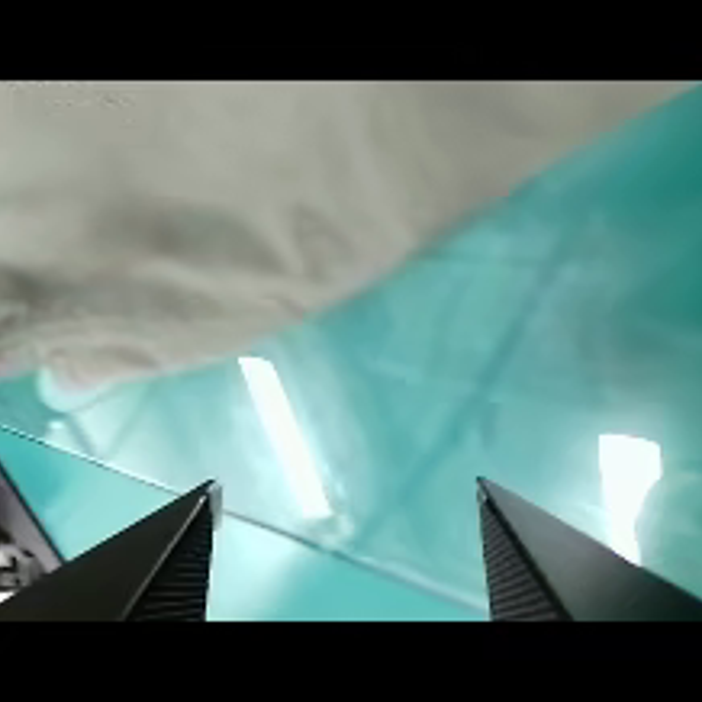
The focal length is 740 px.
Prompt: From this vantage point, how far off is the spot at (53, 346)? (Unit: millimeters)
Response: 368 millimeters.

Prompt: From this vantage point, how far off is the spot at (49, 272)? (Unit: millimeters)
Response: 325 millimeters.

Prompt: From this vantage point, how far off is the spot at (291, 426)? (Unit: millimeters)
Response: 290 millimeters.

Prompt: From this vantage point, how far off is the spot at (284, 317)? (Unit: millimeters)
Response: 253 millimeters.

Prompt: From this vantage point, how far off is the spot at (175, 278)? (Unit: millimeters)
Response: 275 millimeters.

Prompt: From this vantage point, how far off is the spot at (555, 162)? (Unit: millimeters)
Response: 170 millimeters.

